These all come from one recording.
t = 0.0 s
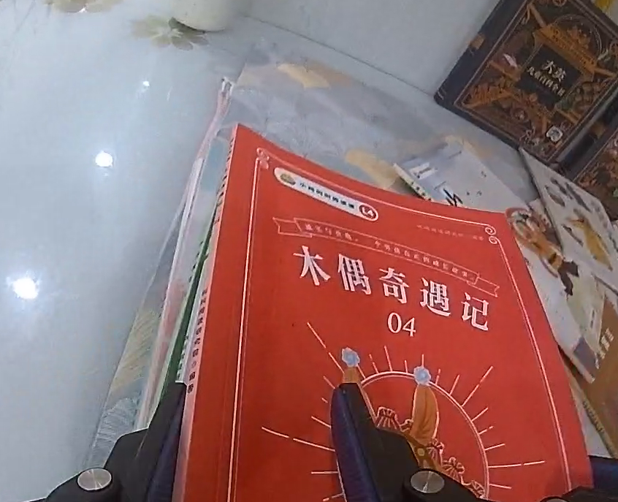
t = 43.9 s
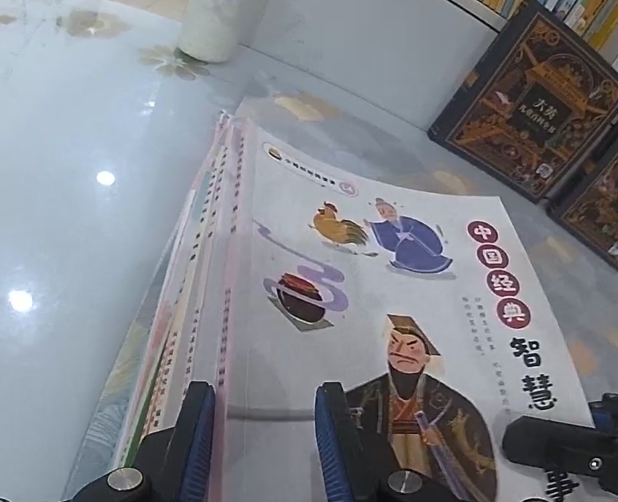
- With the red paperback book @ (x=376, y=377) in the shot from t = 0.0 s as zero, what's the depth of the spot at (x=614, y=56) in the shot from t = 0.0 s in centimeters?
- 29 centimetres farther.
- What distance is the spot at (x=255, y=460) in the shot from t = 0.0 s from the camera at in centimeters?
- Somewhere near 11 centimetres.
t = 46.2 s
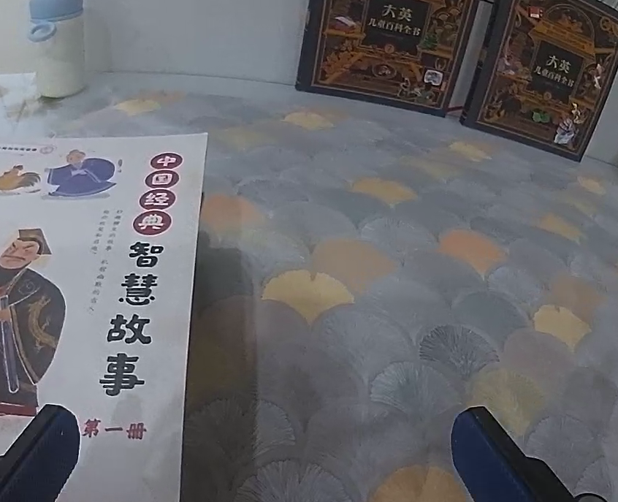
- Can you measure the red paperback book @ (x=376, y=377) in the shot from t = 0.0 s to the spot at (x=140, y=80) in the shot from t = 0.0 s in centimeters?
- approx 29 centimetres
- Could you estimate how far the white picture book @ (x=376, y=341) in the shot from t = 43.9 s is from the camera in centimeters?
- Around 18 centimetres.
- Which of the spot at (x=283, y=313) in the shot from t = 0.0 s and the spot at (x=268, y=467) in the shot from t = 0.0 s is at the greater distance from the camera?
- Looks like the spot at (x=283, y=313) in the shot from t = 0.0 s.
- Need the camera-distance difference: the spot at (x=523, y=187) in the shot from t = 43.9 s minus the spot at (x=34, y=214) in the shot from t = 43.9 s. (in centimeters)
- 37 centimetres, approximately.
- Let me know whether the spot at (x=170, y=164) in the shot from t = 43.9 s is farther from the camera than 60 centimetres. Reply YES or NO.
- NO
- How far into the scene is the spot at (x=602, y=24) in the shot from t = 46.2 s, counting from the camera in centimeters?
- 44 centimetres.
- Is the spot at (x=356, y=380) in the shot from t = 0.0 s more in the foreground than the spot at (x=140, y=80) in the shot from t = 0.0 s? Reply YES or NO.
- YES
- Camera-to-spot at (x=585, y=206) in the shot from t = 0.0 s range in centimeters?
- That's 54 centimetres.
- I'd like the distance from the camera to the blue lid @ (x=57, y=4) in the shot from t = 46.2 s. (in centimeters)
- 39 centimetres.
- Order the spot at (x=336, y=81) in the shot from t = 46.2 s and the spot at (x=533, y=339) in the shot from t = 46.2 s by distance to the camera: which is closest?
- The spot at (x=533, y=339) in the shot from t = 46.2 s is closer to the camera.
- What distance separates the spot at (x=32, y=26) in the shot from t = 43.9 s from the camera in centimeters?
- It's about 37 centimetres away.
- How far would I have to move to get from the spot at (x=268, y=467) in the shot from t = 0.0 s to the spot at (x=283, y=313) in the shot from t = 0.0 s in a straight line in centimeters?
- Approximately 5 centimetres.
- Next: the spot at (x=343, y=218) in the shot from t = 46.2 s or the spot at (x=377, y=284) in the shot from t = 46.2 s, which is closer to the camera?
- The spot at (x=377, y=284) in the shot from t = 46.2 s is in front.
